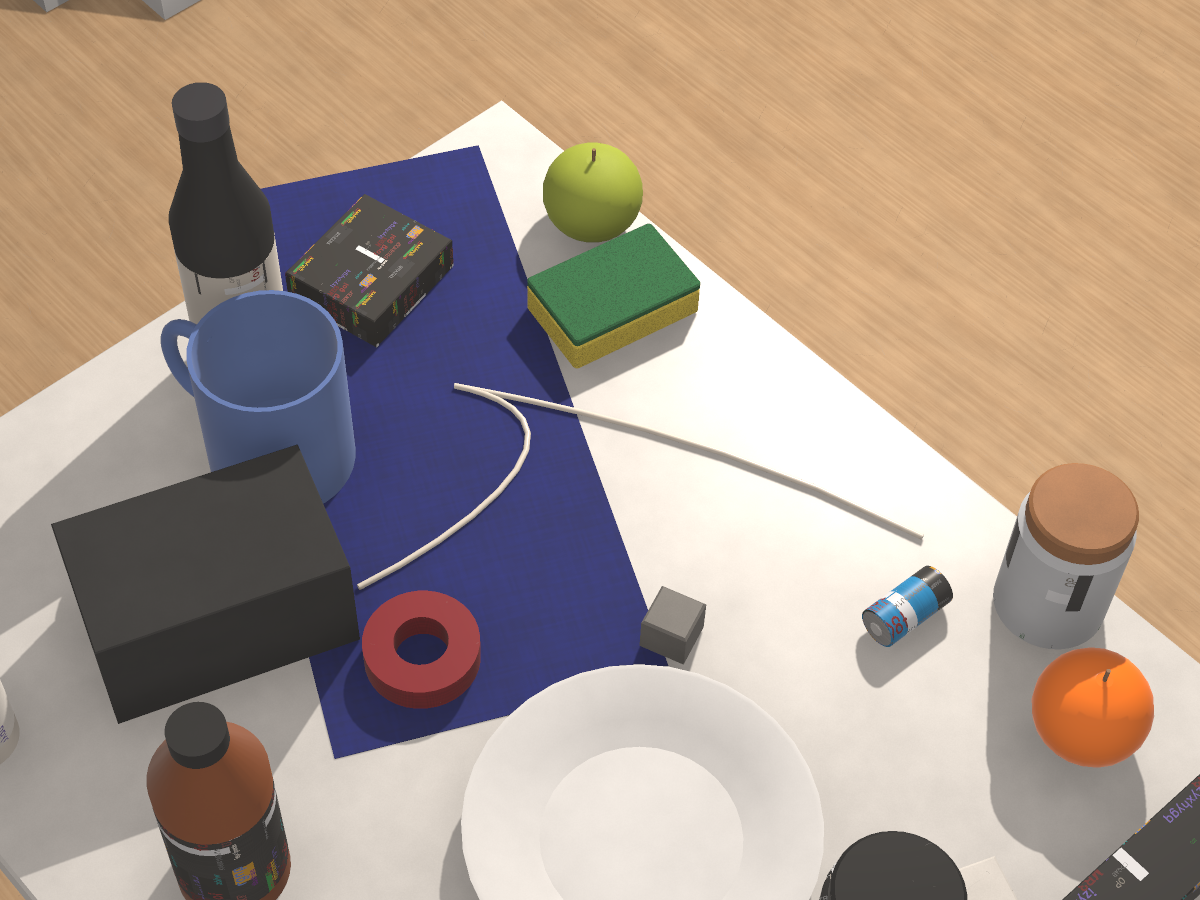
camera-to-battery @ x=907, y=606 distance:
1.23 metres
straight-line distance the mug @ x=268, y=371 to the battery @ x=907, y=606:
0.42 metres
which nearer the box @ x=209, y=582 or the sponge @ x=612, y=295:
the box
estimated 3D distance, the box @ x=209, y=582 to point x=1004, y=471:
1.13 metres
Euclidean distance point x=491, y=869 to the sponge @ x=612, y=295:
0.40 metres
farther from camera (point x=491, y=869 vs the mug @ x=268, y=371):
the mug @ x=268, y=371
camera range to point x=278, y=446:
1.23 metres
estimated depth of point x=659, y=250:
1.38 metres
